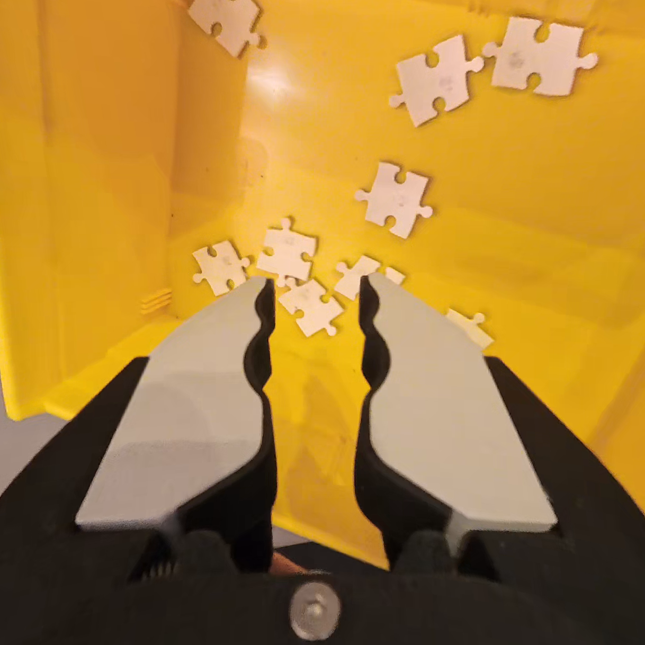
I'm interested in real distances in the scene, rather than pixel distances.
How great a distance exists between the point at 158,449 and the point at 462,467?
0.051 meters

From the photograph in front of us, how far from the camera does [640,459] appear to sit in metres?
0.200

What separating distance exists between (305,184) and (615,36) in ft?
0.454

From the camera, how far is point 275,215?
225mm

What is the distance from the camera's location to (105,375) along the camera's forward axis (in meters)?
0.214

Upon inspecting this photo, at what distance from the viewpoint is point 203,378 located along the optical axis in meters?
0.087

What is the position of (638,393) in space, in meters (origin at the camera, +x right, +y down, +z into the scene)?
(0.153, 0.034, 0.209)

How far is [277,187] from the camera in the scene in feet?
0.719

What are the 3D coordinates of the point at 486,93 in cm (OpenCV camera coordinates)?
(7.0, -9.9, 18.1)

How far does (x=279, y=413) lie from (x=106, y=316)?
10.3 centimetres

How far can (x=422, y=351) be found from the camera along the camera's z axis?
9.5 cm

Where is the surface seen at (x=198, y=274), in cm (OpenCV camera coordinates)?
(-7.3, -2.8, 24.7)

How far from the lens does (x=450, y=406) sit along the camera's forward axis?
8.1 cm

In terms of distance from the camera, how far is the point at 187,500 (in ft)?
0.212

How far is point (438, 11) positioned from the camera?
0.175 metres
